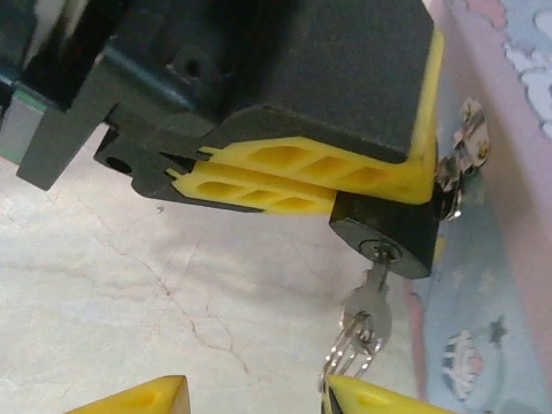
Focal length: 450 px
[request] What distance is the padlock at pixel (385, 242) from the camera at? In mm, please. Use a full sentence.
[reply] Measured from the camera, the padlock at pixel (385, 242) is 112 mm away.
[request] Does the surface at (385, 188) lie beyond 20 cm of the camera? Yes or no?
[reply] No.
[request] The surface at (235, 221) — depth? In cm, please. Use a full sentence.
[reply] The camera sees the surface at (235, 221) at a depth of 22.2 cm.
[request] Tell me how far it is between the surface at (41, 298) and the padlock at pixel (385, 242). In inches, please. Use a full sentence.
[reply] The surface at (41, 298) and the padlock at pixel (385, 242) sit about 6.3 in from each other.
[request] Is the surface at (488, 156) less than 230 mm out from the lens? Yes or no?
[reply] Yes.
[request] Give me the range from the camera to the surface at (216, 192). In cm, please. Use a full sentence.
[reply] The surface at (216, 192) is at a depth of 12.0 cm.
